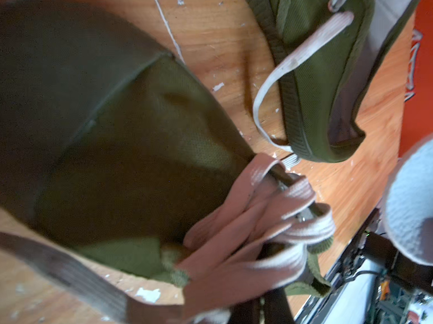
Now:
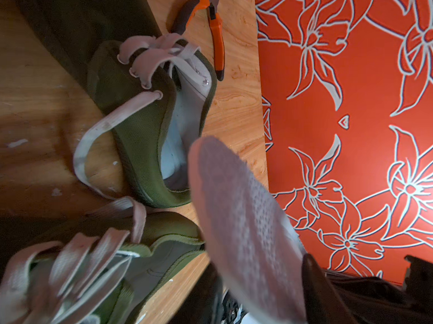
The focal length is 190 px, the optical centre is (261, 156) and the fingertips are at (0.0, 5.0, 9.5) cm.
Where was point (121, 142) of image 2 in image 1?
[296, 85]
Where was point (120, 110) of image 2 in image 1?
[310, 42]
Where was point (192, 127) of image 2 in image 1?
[360, 66]
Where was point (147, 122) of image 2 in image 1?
[330, 59]
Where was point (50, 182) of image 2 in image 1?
[237, 126]
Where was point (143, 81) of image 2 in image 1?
out of view
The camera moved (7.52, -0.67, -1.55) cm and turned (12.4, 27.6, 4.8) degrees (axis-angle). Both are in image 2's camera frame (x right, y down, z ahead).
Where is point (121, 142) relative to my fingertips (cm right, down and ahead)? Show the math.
In image 1: (296, 85)
Lens distortion: small
Corrected for the turn = (296, 85) rotated by (-12.4, -27.6, -4.8) degrees = (198, 129)
Shift in x = 198 - 121 = 77 px
Pixels from centre = 198 - 261 = -63 px
Depth = (focal length · move right - pixels from centre · move ahead) / shift = (190 · 7.52 - (-63) · (-1.55)) / 77 = (1428.8 - 97.65) / 77 = 1331.15 / 77 = 17.3 cm
Right of the camera = (x - centre x) · depth / focal length = (121 - 261) · 17.3 / 190 = -12.7 cm
Down from the camera = (y - centre y) · depth / focal length = (142 - 156) · 17.3 / 190 = -1.3 cm
From the fingertips = (right, down, depth) - fingertips = (-12.7, -1.3, 17.3) - (0.0, 5.0, 9.5) = (-12.7, -6.3, 7.8) cm
Would closing now pinch that exact spot? no
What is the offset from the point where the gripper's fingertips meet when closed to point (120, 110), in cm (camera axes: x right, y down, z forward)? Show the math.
In image 1: (310, 42)
Lens distortion: small
Corrected for the turn = (310, 42) rotated by (-12.4, -27.6, -4.8) degrees = (209, 93)
Shift in x = 209 - 120 = 89 px
Pixels from centre = 209 - 261 = -52 px
Depth = (focal length · move right - pixels from centre · move ahead) / shift = (190 · 7.52 - (-52) · (-1.55)) / 89 = (1428.8 - 80.6) / 89 = 1348.2 / 89 = 15.1 cm
Right of the camera ≈ -11.2 cm
Down from the camera ≈ -3.4 cm
From the fingertips = (right, down, depth) - fingertips = (-11.2, -3.4, 15.1) - (0.0, 5.0, 9.5) = (-11.2, -8.4, 5.6) cm
Would closing now pinch that exact spot? no
